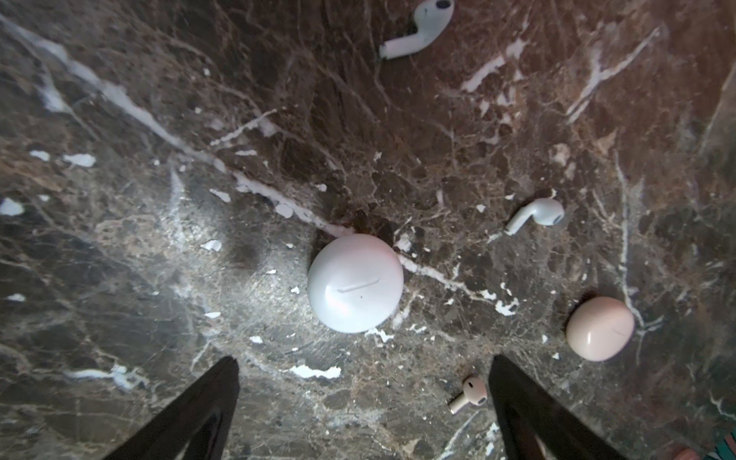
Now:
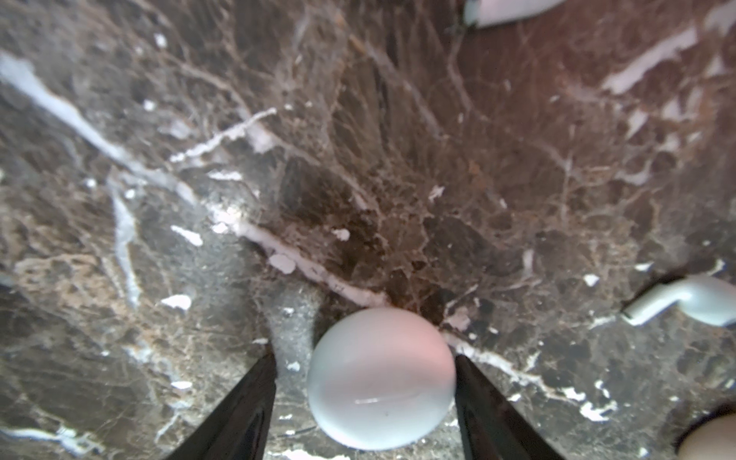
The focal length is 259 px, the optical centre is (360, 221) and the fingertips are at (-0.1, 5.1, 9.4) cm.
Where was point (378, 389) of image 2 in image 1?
[354, 279]
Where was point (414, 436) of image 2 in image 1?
[380, 312]
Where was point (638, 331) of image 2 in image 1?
[518, 242]
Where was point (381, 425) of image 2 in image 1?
[359, 305]
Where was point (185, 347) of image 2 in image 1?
[216, 281]
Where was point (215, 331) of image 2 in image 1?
[238, 266]
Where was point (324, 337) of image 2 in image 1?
[314, 260]
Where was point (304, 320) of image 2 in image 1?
[300, 252]
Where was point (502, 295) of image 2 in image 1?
[428, 223]
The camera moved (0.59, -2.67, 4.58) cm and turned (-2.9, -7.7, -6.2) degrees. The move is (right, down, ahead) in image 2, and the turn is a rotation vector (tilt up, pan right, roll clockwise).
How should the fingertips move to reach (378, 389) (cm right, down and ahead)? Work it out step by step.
Match in image 1: (354, 279)
Lens distortion: small
With the camera's turn undone = (354, 279) rotated by (2.9, 7.7, 6.2) degrees = (383, 267)
Parallax in y = 267 - 389 = -122 px
Pixels from centre = 267 - 221 = 46 px
Depth = (focal length * move down - pixels from centre * move ahead) / parallax = (259 * (-2.67) - 46 * 4.58) / (-122) = (-691.53 - 210.68) / (-122) = -902.21 / (-122) = 7.4 cm
Right of the camera ~ 0.5 cm
Down from the camera ~ 4.5 cm
Offset = (right, down, depth) - fingertips = (0.5, 4.5, 7.4) - (-0.1, 5.1, 9.4) = (0.6, -0.6, -2.0) cm
If I closed now, would that point be between the fingertips? maybe
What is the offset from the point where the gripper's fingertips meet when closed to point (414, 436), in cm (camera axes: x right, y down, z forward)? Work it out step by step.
Match in image 1: (380, 312)
Lens distortion: small
With the camera's turn undone = (380, 312) rotated by (2.9, 7.7, 6.2) degrees = (406, 302)
Parallax in y = 302 - 436 = -134 px
Pixels from centre = 302 - 221 = 81 px
Depth = (focal length * move down - pixels from centre * move ahead) / parallax = (259 * (-2.67) - 81 * 4.58) / (-134) = (-691.53 - 370.98) / (-134) = -1062.51 / (-134) = 7.9 cm
Right of the camera ~ 1.7 cm
Down from the camera ~ 6.1 cm
Offset = (right, down, depth) - fingertips = (1.7, 6.1, 7.9) - (-0.1, 5.1, 9.4) = (1.8, 1.0, -1.5) cm
If I closed now, would that point be between the fingertips? yes
